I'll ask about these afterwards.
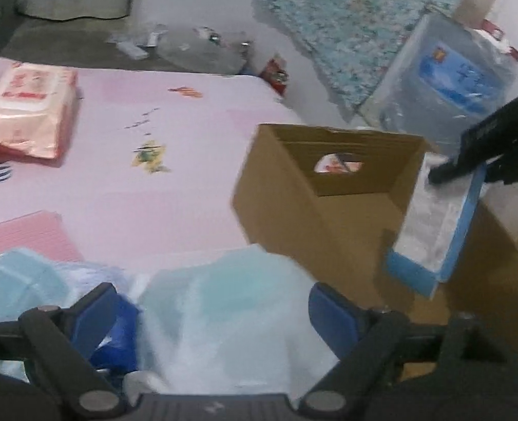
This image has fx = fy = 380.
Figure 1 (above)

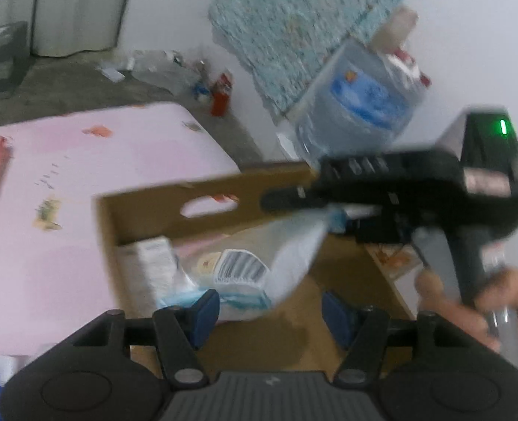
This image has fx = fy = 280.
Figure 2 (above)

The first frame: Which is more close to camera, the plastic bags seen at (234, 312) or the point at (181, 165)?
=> the plastic bags seen at (234, 312)
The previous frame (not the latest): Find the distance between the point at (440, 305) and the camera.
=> 45.5 centimeters
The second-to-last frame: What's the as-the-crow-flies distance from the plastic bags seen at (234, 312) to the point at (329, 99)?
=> 141.9 centimeters
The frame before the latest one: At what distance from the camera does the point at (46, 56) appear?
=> 150.8 centimeters
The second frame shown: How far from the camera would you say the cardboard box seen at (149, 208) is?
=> 28.9 centimeters
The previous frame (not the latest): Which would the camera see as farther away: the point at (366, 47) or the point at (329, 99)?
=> the point at (329, 99)
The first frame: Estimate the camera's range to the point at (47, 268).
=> 20.4 centimeters
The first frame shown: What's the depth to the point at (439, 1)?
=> 96.7 centimeters
